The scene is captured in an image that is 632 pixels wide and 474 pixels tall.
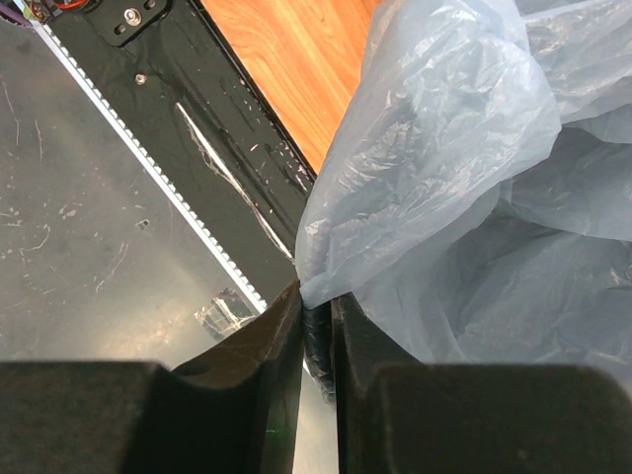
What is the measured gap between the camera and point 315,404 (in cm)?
50.1

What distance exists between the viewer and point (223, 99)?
398mm

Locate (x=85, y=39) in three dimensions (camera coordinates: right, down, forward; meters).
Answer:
(-0.207, -0.178, 0.388)

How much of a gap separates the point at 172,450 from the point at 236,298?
0.430m

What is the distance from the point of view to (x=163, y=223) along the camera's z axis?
44.1 cm

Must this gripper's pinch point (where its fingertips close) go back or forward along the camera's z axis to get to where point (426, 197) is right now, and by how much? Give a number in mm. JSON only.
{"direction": "back", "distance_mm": 34}

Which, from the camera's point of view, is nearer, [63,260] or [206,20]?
[206,20]

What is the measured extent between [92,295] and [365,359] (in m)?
0.471

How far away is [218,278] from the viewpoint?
1.496ft

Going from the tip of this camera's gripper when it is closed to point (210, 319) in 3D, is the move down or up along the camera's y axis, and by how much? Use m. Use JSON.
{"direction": "down", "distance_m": 0.072}

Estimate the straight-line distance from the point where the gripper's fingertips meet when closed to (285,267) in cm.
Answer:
29.8

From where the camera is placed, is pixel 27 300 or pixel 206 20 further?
pixel 27 300

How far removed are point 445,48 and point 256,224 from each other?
1.114 feet

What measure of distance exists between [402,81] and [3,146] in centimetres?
46.1

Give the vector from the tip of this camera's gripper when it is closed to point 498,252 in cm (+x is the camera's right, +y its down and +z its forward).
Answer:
(12.2, -0.8, 13.1)

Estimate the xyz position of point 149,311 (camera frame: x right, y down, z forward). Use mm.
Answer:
(-182, 82, 475)

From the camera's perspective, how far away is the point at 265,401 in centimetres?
6.8

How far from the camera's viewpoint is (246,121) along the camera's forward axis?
0.403 meters

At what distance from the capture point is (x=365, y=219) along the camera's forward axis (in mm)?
117

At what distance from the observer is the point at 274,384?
77mm

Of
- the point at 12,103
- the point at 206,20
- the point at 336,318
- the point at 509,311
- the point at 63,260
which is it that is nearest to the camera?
the point at 336,318

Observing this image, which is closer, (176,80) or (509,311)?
(509,311)

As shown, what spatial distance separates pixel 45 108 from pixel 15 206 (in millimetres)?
111

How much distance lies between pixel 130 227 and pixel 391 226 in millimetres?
390

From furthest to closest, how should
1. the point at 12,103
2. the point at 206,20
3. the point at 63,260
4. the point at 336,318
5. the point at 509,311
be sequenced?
the point at 63,260
the point at 12,103
the point at 206,20
the point at 509,311
the point at 336,318

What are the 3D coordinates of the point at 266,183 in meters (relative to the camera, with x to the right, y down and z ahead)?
(-0.048, -0.053, 0.421)

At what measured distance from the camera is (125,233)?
448 mm
